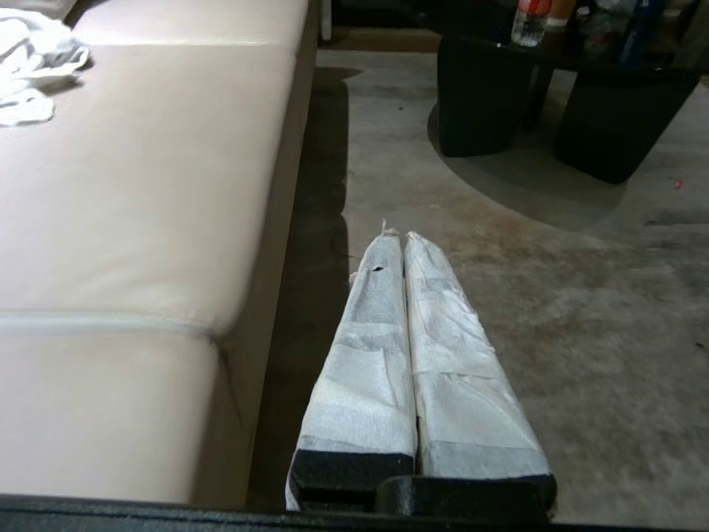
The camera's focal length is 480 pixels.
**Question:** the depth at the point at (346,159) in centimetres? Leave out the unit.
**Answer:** 146.9

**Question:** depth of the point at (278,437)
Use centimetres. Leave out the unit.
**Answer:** 80.4

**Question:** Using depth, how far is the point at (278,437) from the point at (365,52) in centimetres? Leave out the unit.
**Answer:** 183.2

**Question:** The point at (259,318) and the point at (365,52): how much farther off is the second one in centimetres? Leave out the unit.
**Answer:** 157.2

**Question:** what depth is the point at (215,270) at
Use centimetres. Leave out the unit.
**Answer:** 49.2

